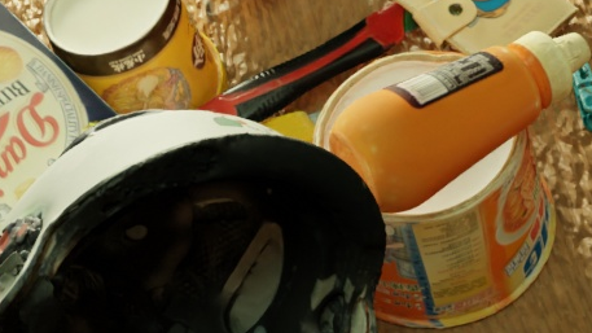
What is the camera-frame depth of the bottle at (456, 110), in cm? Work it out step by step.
Edges: (368, 188), (582, 36)
Real size across the view ≈ 14.2 cm
Size in the image = √((582 − 368)² + (188 − 36)²) = 262 px
Focal length ≈ 1190 px
Depth = focal length × real size ÷ size in the image = 1190 × 14.2 ÷ 262 = 64.5 cm
